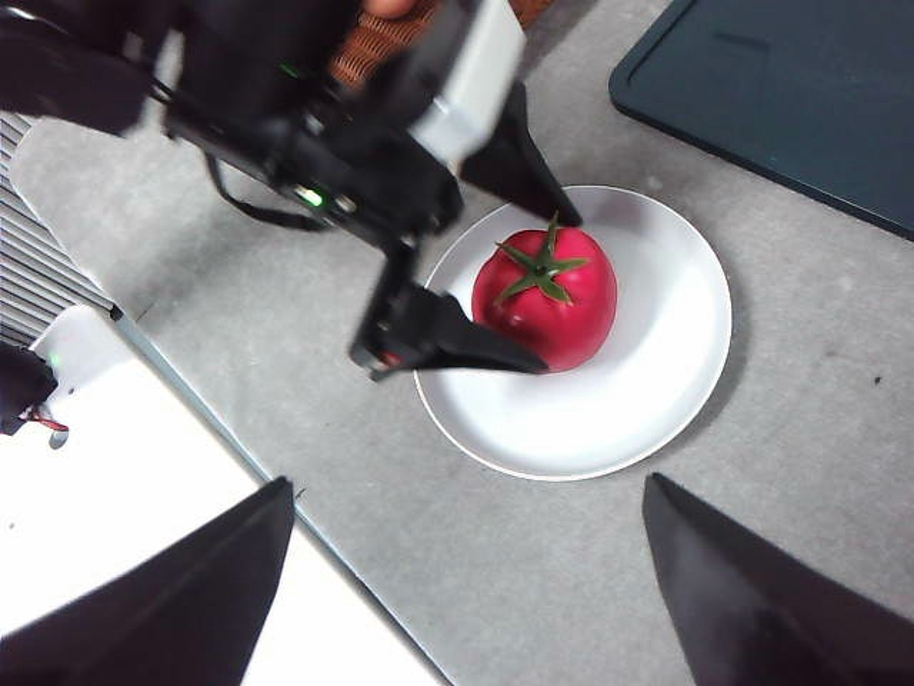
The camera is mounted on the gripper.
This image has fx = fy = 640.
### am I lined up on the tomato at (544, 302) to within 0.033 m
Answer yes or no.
no

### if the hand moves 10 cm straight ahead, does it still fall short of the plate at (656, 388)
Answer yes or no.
yes

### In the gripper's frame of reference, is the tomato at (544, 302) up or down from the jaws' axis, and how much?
down: 1.1 in

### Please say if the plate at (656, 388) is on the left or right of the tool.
right

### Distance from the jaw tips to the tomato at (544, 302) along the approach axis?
8.1 in

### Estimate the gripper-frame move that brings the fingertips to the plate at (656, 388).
right: 4.0 in, down: 3.1 in, forward: 8.4 in

